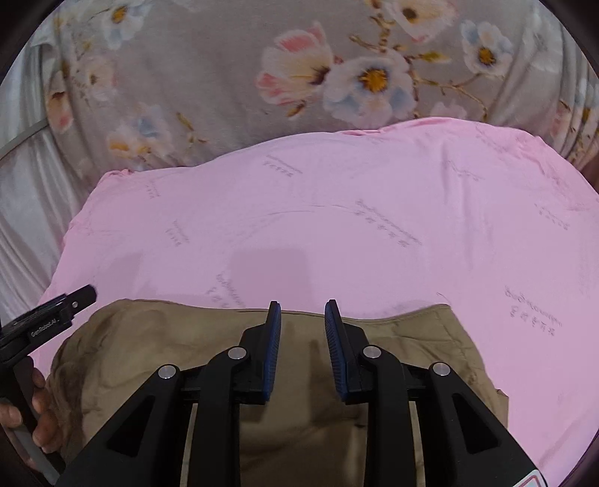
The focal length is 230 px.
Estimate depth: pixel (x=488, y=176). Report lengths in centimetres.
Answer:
31.1 centimetres.
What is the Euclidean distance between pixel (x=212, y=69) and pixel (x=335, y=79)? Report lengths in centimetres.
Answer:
27.3 centimetres.
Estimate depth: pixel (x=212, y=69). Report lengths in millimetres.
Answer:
363 millimetres.
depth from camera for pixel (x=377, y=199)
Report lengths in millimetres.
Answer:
319 millimetres.
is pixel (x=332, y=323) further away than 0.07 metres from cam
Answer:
Yes.
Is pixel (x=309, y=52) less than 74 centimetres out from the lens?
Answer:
Yes.
